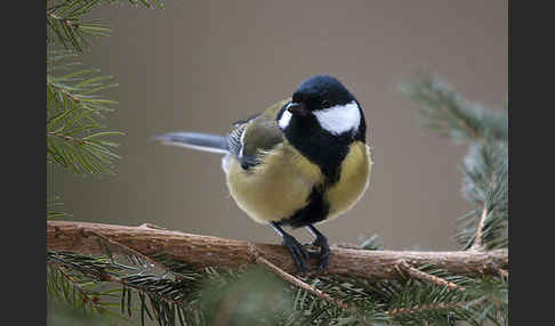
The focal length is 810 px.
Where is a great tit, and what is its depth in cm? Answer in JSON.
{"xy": [294, 162], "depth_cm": 33.8}
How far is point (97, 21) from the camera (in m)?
0.267
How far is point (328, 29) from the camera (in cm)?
34.2
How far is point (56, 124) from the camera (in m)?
0.267
